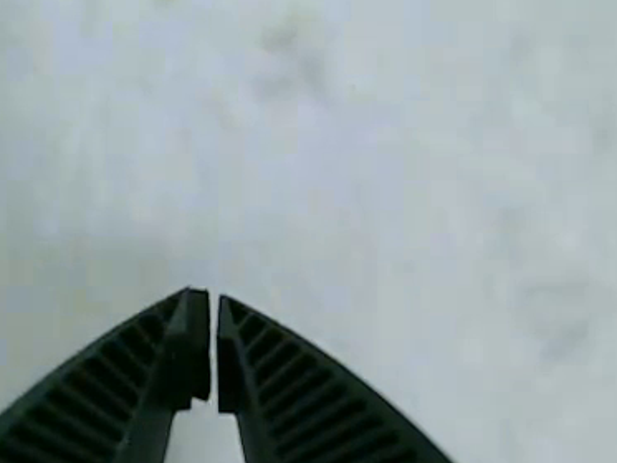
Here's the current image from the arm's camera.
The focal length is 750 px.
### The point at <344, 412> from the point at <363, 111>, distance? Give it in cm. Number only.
8.0

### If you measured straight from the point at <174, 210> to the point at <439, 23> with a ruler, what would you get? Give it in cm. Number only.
7.1

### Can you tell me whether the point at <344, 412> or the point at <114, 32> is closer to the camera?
point at <344, 412>

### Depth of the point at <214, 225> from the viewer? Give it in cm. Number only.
16.2

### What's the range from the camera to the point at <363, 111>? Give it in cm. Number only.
16.4

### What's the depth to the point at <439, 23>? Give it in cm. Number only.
16.6

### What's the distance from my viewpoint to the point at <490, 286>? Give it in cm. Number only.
15.5

